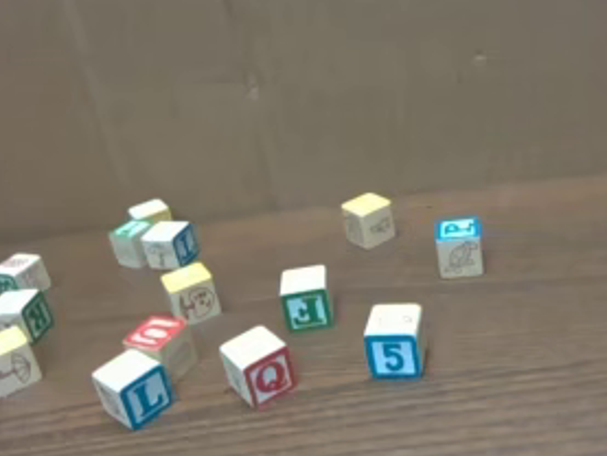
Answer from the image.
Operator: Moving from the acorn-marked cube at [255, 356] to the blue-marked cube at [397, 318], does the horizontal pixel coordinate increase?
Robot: Yes.
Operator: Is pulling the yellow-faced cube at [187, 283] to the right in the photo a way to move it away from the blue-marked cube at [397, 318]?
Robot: No.
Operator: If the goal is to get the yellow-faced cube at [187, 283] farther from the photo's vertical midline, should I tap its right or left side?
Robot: Right.
